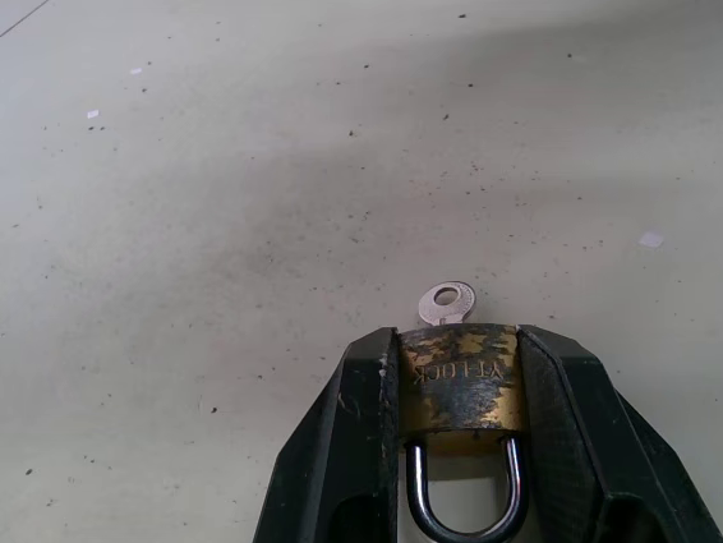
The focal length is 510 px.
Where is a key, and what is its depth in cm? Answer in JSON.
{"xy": [449, 304], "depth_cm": 11.1}
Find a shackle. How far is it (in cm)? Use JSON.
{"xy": [464, 502], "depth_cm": 8.9}
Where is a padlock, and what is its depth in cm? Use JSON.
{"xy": [461, 394], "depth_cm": 8.9}
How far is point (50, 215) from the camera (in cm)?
15.4
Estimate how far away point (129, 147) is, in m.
0.17
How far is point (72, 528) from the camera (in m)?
0.10
